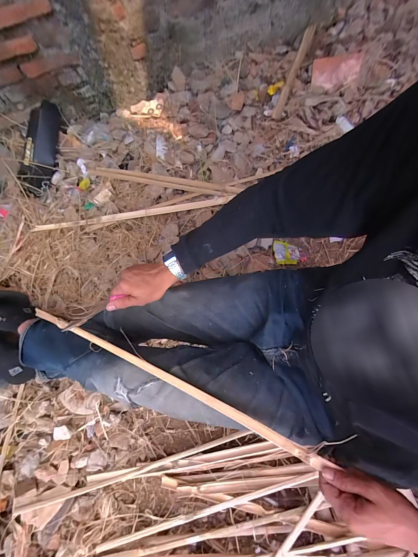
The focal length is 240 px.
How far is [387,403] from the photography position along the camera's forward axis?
32.2 centimetres

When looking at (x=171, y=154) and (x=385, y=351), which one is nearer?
(x=385, y=351)

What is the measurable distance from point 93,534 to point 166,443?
0.256 meters

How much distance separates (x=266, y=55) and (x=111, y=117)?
79.6 centimetres

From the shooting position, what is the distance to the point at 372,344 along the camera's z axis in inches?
14.21

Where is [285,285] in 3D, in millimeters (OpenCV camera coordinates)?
(162, 15, 505)

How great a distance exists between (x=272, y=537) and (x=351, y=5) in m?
2.154

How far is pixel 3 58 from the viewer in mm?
902

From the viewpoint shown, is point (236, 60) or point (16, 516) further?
point (236, 60)

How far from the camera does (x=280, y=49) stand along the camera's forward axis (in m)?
1.189

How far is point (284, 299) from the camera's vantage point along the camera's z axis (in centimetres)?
48.5

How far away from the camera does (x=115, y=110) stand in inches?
44.19

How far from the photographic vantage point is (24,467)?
65.1 centimetres

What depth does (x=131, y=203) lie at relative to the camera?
3.122 feet

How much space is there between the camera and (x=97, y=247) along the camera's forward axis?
87.2cm

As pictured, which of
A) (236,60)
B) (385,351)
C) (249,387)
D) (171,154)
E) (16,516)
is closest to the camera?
(385,351)

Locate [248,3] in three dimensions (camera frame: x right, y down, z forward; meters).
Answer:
(0.165, -1.154, 1.045)

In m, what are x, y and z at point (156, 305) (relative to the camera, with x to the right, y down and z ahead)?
(-0.123, 0.066, 0.558)

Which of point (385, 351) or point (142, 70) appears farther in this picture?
point (142, 70)

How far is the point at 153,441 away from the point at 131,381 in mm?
393

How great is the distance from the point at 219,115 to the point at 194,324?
88.5 centimetres

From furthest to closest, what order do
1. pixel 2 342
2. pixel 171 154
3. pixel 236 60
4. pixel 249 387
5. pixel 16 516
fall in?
1. pixel 236 60
2. pixel 171 154
3. pixel 2 342
4. pixel 16 516
5. pixel 249 387

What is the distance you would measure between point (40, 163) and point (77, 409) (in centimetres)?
96.5
